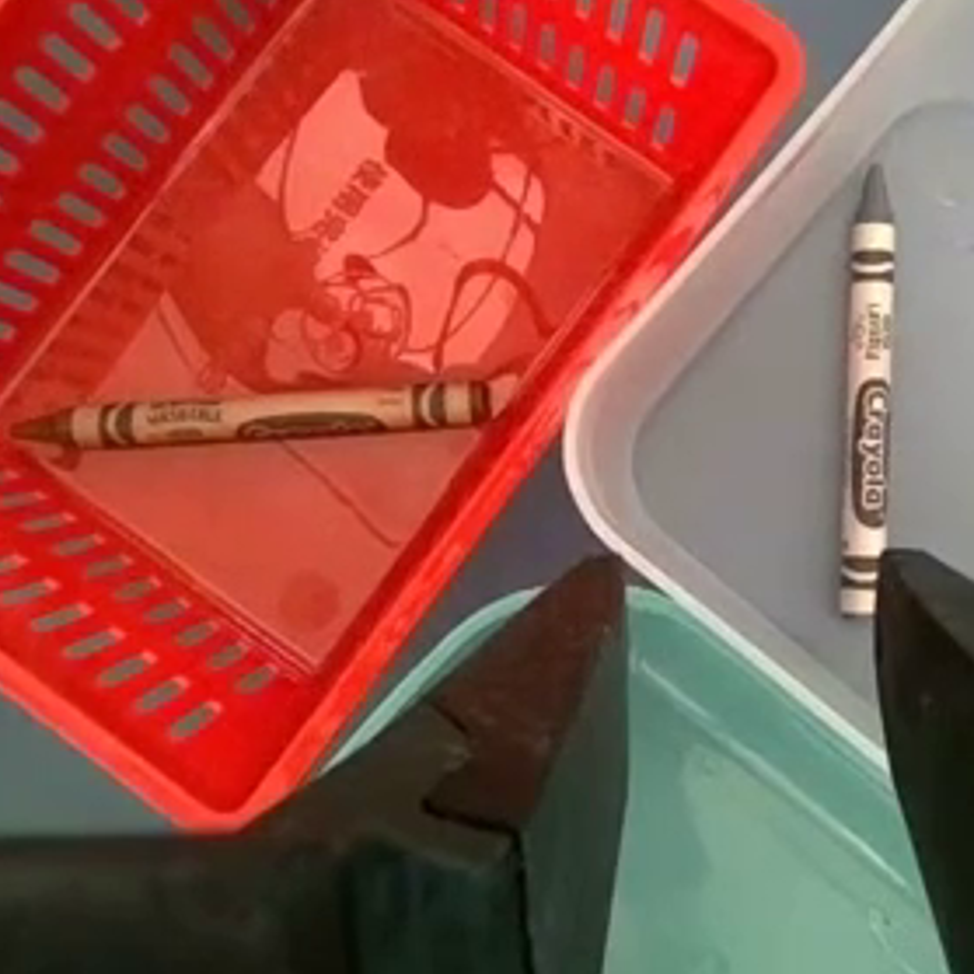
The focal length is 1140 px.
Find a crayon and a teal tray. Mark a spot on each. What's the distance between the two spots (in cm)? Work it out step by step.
Crayon: pixel (867, 396), depth ≈ 21.9 cm
Teal tray: pixel (773, 944), depth ≈ 21.7 cm
Offset in the image plane ≈ 10.7 cm
Depth offset = 21.9 - 21.7 = 0.2 cm
Total distance = √(offset in the image plane² + depth offset²) = √(10.7² + 0.2²) = 10.7 cm
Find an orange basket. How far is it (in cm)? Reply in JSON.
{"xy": [322, 134], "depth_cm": 22.9}
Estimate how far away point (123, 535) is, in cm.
22.0
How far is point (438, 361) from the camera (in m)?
0.226
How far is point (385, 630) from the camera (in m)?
0.167
